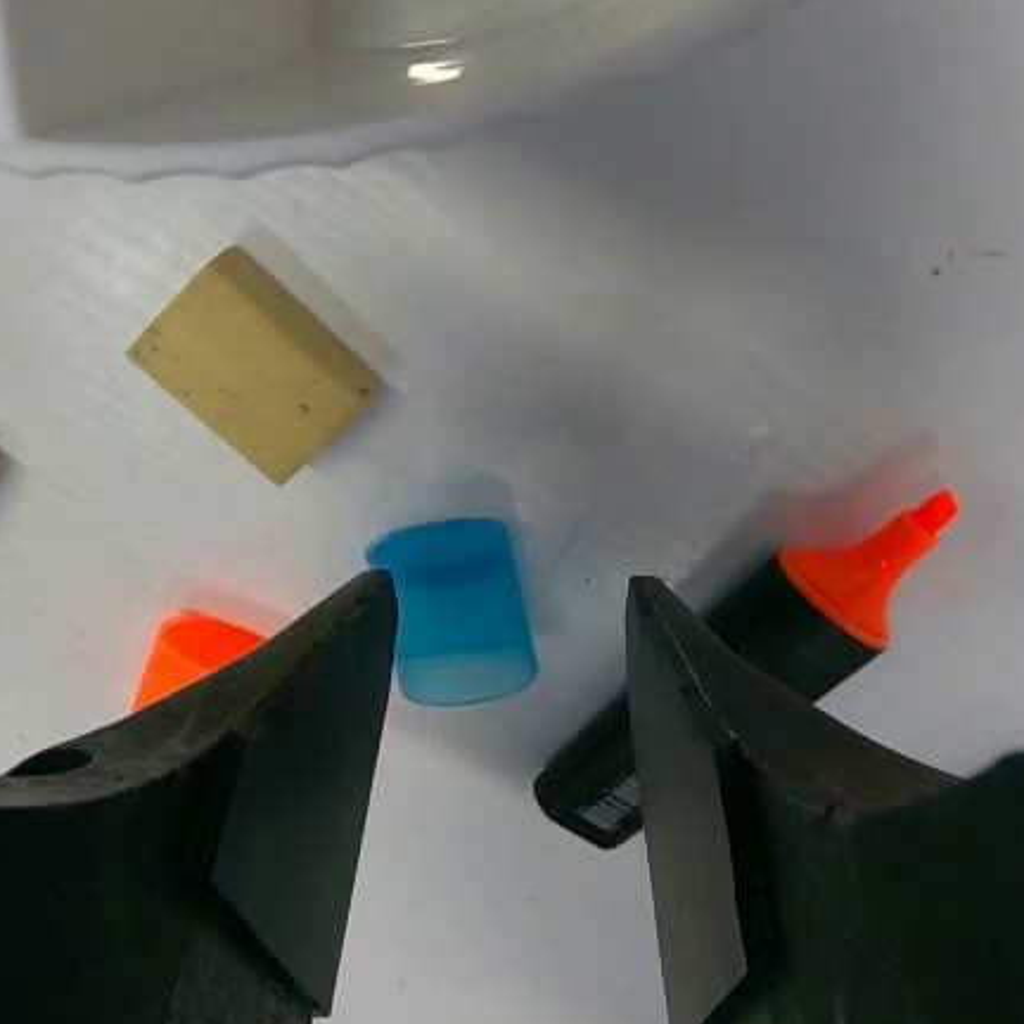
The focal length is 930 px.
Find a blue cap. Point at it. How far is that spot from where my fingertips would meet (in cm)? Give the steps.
Where the fingertips would meet: pixel (505, 596), depth ≈ 14.9 cm
Blue cap: pixel (465, 650), depth ≈ 16.8 cm
Ahead = object depth - fingertip depth = 16.8 - 14.9 = 1.9 cm
Right of the fingertips ≈ -0.8 cm
Down from the fingertips ≈ 1.2 cm
Total distance = √(ahead² + right² + down²) = √(1.9² + (-0.8)² + 1.2²) = 2.4 cm
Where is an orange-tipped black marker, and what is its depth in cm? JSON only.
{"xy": [809, 619], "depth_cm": 16.2}
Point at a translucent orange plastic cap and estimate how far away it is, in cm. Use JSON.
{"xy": [845, 579], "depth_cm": 16.3}
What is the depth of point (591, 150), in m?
0.140
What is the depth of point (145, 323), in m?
0.154
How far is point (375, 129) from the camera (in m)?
0.139
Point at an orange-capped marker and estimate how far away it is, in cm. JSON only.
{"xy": [197, 643], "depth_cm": 17.6}
